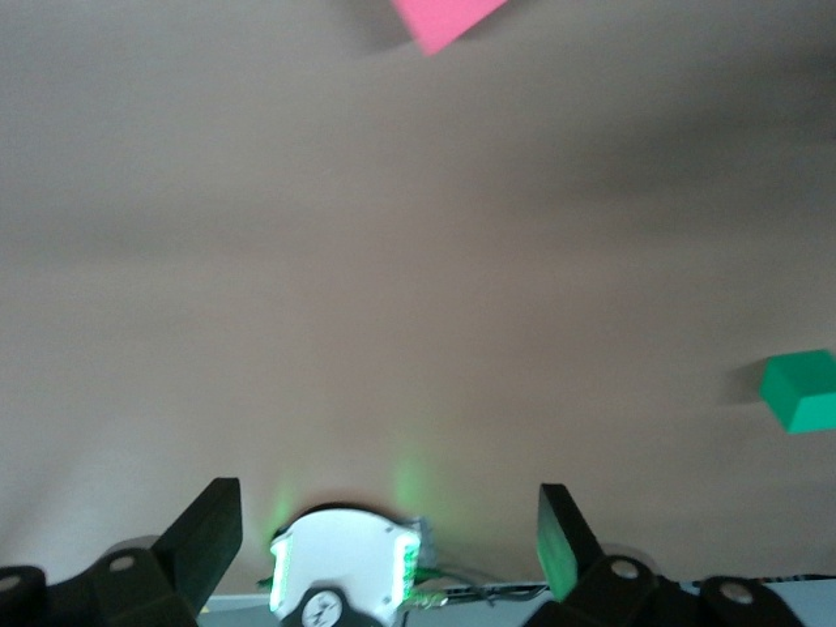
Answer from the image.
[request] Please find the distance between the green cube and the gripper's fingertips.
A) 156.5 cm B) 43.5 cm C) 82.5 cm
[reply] B
